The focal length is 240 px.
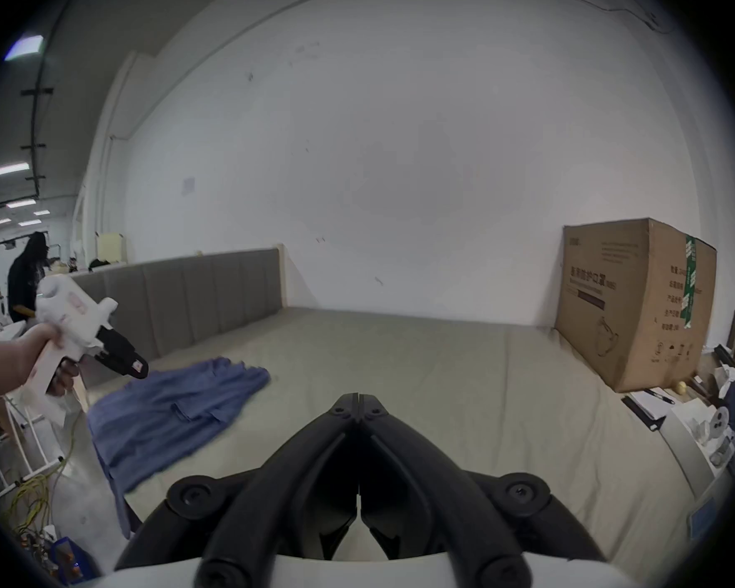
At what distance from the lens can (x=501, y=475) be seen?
271mm

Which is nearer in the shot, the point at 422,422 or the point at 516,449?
the point at 516,449

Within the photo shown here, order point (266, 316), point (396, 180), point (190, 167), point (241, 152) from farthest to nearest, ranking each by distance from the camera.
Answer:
point (190, 167), point (241, 152), point (266, 316), point (396, 180)

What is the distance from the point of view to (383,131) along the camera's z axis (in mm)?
1031

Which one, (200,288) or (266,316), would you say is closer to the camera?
(200,288)

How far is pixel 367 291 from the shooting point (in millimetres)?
1229

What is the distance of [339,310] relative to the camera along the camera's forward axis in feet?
4.179

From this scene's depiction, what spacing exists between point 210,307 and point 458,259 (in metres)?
1.129

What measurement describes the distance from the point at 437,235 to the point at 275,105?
1.366 meters

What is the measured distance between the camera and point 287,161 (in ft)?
4.027

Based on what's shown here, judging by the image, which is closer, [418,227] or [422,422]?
[422,422]

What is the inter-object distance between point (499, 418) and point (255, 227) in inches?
61.52

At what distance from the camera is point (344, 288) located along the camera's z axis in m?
1.268

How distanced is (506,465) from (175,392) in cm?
72.9

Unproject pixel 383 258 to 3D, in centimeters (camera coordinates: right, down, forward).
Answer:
(8.0, -17.5, 117.0)

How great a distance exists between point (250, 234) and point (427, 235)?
111.2cm

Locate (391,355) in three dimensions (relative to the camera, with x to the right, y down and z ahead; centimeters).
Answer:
(7.8, 19.6, 73.2)

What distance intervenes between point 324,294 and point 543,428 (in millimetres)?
1177

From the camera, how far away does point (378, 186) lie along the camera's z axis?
3.626 feet

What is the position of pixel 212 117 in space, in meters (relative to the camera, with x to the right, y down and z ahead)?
(-1.285, -1.510, 1.339)

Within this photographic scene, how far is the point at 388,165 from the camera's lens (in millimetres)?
1066

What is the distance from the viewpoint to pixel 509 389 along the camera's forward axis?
51.2 cm

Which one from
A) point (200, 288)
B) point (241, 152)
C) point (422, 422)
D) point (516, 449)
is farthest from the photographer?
point (241, 152)
